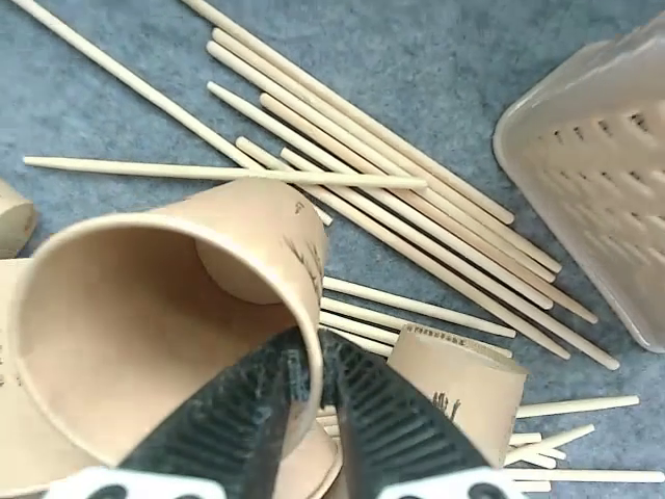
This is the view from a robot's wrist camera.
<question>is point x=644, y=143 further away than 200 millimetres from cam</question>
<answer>nope</answer>
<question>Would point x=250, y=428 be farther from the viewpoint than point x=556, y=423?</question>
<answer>nope</answer>
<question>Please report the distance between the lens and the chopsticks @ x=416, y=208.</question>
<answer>224 millimetres</answer>
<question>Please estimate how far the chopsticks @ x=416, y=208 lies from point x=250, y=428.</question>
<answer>153 millimetres</answer>
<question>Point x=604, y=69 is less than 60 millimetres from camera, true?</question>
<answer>nope</answer>
